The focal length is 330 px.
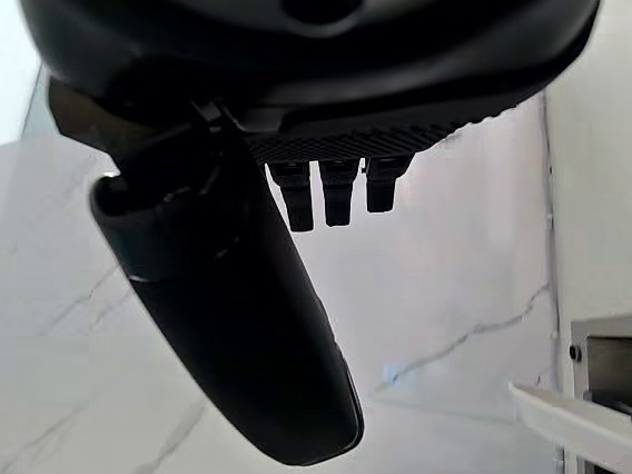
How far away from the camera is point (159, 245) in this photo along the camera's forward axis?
5.4 cm

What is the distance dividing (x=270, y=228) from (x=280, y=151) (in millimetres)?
25

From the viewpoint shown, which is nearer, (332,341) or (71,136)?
(71,136)

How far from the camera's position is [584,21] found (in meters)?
0.06

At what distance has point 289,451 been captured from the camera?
0.08 metres

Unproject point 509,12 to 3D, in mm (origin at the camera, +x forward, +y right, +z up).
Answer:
(43, 23, 27)

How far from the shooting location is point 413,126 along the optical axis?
0.07m

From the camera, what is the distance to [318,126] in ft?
0.21

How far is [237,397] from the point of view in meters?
0.07

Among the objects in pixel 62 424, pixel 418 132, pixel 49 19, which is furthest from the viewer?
pixel 62 424

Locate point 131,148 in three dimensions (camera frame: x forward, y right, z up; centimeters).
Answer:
(5.3, -3.0, 1.4)

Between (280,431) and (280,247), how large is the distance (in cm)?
4.7

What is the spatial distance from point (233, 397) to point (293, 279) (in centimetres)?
3.0

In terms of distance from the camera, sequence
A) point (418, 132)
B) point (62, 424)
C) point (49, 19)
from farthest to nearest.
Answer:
point (62, 424)
point (418, 132)
point (49, 19)

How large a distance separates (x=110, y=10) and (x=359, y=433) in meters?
0.10

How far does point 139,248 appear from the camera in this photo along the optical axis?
54mm

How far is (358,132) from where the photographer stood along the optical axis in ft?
0.23

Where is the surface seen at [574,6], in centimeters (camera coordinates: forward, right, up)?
(4.8, 3.5, 3.1)

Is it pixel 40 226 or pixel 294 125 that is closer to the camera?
pixel 294 125

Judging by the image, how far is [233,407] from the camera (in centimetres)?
7.3

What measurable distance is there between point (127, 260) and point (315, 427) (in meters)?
0.06

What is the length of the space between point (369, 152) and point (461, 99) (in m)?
0.03

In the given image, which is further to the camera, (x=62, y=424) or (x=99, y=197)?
(x=62, y=424)
